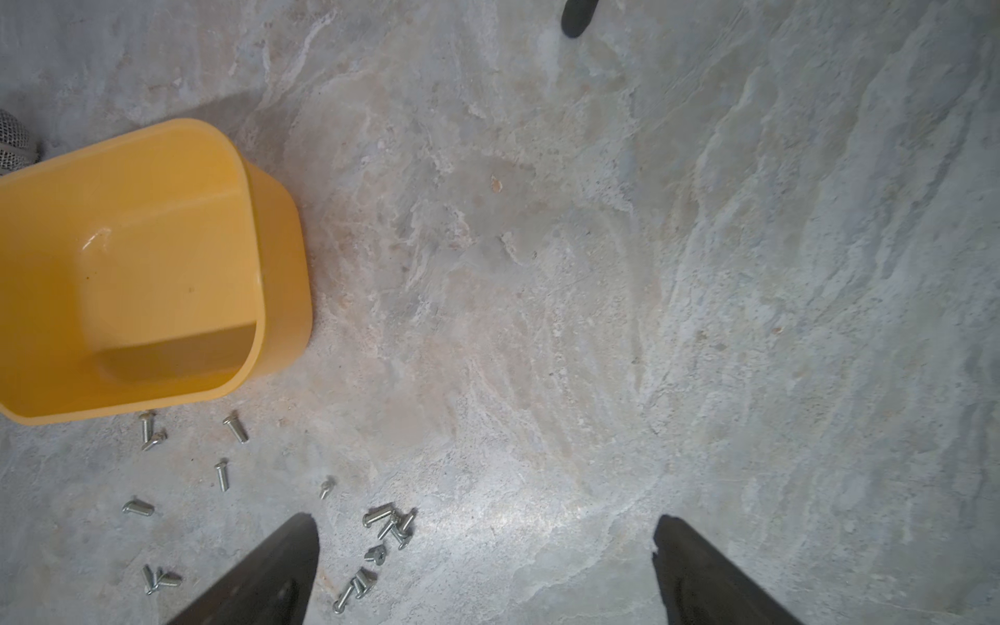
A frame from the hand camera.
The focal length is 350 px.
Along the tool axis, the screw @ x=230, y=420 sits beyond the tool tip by 164 millimetres.
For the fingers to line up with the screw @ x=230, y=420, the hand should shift 211 millimetres to the left.
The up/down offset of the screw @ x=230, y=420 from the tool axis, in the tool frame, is 102 millimetres down.
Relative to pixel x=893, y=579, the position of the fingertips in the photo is higher.
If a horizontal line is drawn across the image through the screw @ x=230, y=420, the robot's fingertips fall below it.
